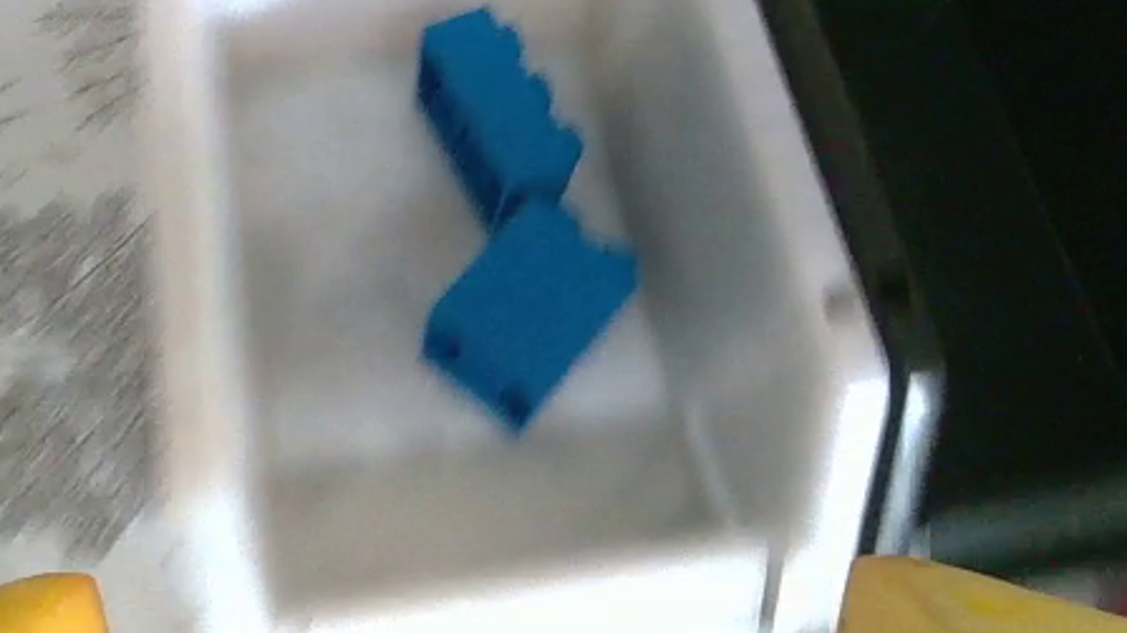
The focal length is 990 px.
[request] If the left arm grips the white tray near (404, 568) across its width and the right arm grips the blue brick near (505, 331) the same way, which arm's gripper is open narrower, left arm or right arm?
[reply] right arm
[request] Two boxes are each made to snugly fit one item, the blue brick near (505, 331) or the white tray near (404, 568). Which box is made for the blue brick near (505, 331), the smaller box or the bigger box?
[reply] the smaller box
